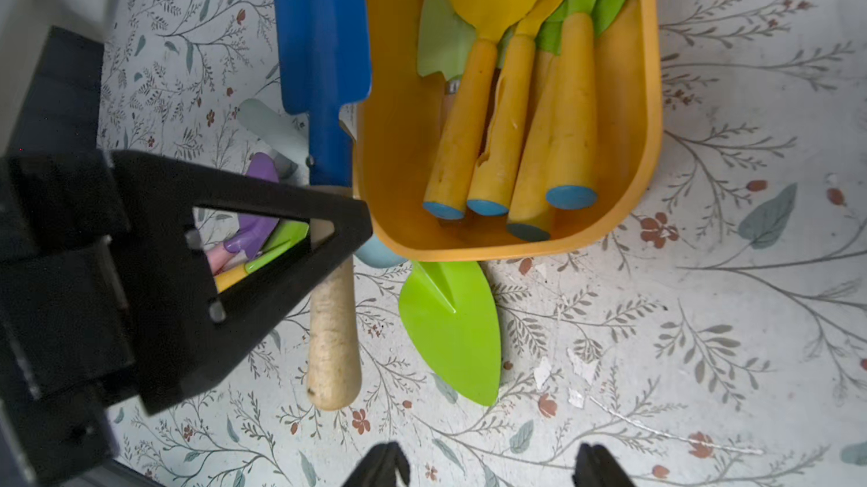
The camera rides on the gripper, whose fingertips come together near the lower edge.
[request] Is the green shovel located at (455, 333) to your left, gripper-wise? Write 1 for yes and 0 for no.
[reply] 1
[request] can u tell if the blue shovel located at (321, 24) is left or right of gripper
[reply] left
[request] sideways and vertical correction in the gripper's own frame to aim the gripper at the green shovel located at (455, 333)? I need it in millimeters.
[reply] left by 26 millimeters, down by 82 millimeters
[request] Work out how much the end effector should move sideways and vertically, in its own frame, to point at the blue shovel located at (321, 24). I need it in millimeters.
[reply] left by 73 millimeters, up by 92 millimeters
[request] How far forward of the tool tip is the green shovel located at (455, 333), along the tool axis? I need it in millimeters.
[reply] 150 millimeters
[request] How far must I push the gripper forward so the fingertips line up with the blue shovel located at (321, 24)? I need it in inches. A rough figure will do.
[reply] 5 inches
